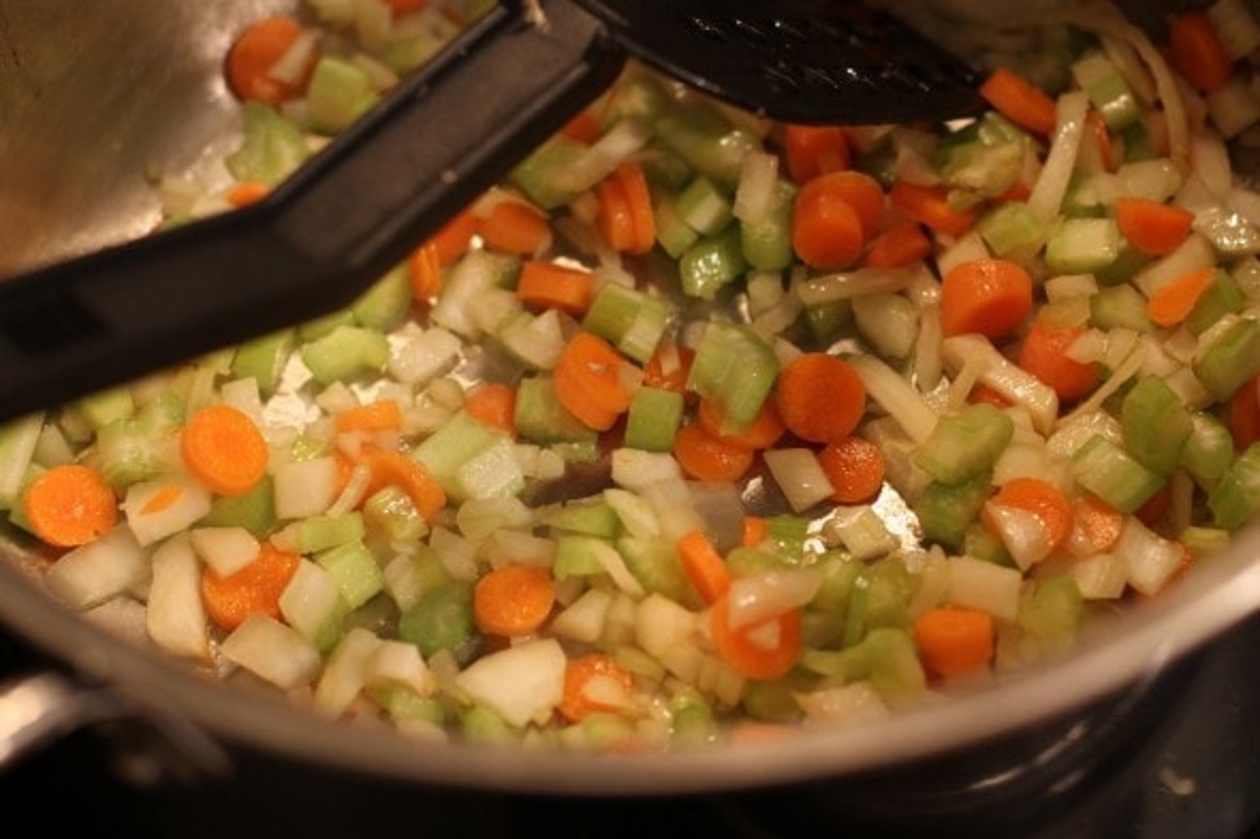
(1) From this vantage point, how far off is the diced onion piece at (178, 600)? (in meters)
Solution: 0.488
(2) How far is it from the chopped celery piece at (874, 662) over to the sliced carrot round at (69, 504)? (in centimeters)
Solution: 16.1
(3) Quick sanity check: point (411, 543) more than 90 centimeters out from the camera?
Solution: No
